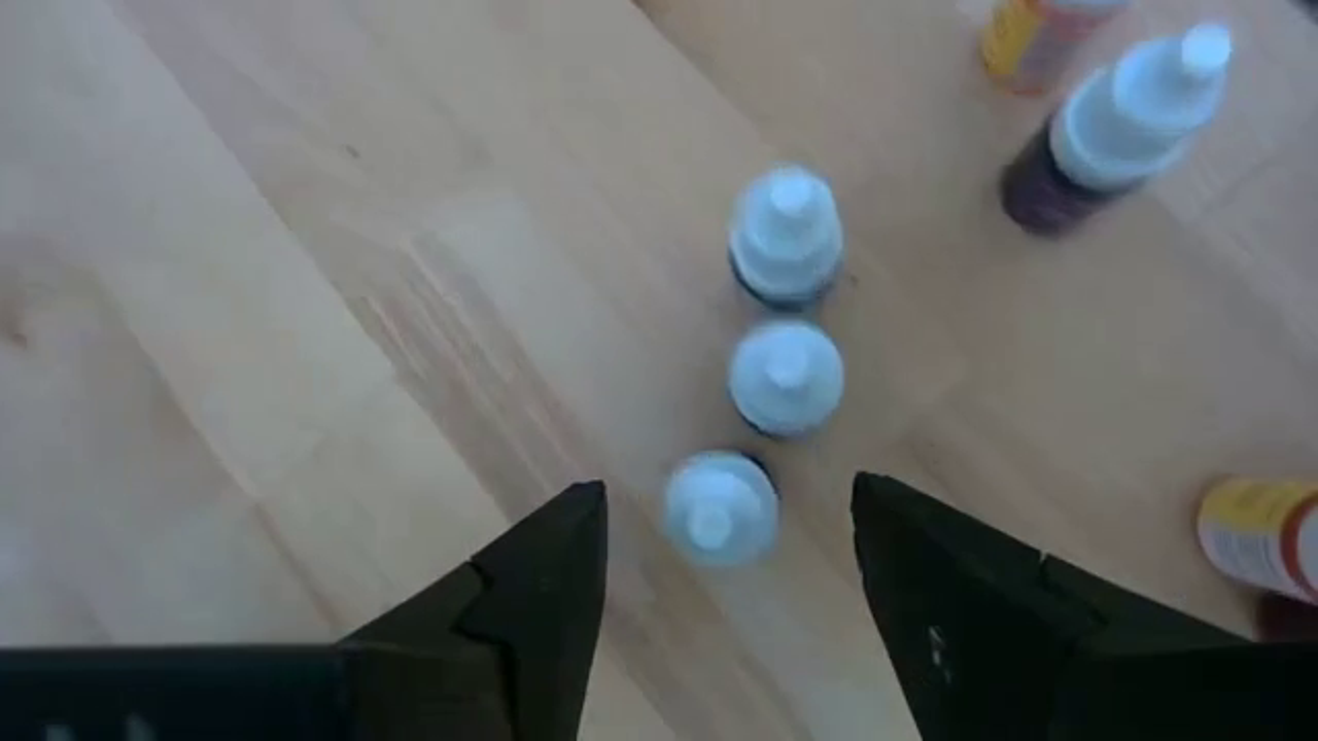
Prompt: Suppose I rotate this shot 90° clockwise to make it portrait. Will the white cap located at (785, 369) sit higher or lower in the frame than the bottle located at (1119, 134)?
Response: higher

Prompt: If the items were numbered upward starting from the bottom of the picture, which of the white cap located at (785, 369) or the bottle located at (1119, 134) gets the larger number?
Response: the bottle

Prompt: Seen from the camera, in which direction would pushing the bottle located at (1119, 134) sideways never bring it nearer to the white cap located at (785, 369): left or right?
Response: right

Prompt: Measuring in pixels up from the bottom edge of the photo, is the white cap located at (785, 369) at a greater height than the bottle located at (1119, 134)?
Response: no

